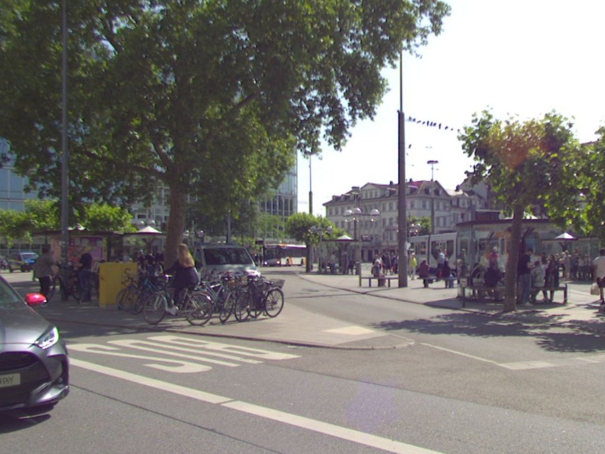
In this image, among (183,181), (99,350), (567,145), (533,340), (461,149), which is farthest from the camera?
(183,181)

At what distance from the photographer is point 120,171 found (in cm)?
2740

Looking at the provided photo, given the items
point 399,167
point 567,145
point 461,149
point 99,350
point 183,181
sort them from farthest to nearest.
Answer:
point 399,167 > point 183,181 > point 461,149 > point 567,145 > point 99,350

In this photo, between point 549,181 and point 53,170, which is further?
point 53,170

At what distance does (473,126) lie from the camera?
1784 centimetres

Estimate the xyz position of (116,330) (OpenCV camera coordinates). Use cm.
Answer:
(-409, 225, 1440)

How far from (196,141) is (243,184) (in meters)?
8.10

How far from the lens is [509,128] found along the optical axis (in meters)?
16.3

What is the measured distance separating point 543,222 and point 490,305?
316 cm

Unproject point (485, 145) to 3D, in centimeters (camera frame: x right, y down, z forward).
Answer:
(530, -230, 1746)

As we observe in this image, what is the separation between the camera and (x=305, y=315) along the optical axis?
16256mm

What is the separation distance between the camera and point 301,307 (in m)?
19.6

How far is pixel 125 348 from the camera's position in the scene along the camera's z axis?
11.3 metres

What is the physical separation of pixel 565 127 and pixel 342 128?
43.6ft

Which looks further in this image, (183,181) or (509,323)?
(183,181)

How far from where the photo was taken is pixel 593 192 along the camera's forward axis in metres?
16.3

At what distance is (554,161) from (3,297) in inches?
537

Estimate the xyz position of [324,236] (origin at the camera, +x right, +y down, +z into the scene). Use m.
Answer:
(2.00, 0.84, 52.97)

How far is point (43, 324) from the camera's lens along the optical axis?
15280mm

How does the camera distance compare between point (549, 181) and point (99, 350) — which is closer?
point (99, 350)

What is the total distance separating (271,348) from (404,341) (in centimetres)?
246

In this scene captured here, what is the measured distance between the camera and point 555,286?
1962 centimetres

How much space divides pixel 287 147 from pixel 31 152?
1357 cm
